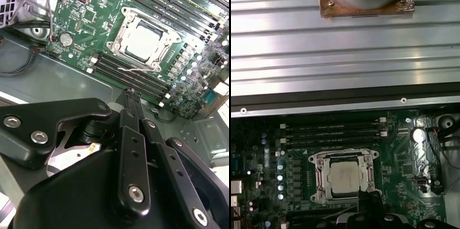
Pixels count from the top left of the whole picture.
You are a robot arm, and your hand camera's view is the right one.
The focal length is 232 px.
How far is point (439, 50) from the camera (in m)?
0.391
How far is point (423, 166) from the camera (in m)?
0.342
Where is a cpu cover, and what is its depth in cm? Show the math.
Location: (319, 176)
Endpoints: (315, 178), (373, 174)
Size in pixels = √((373 - 315)² + (178 - 174)²) = 58 px
Physical size ≈ 8.3 cm
Depth = focal length × physical size / size in pixels = 232 × 8.3 / 58 = 33.2 cm
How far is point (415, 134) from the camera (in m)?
0.343
